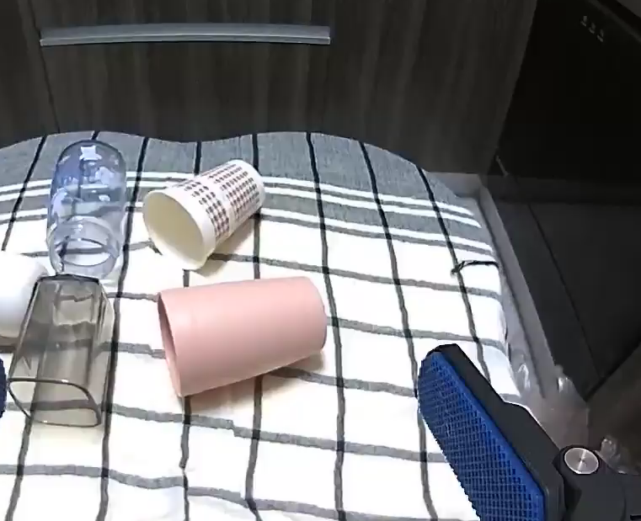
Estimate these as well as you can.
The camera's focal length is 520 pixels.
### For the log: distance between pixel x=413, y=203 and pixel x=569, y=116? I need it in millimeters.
roughly 495 mm

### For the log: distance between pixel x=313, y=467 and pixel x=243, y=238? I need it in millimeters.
roughly 218 mm

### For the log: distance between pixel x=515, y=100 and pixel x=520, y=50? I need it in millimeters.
roughly 108 mm

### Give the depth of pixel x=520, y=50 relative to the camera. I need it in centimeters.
roughly 96.1 cm

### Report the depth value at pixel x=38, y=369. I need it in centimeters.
roughly 28.3 cm

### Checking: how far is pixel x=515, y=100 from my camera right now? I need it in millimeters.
roughly 1016 mm

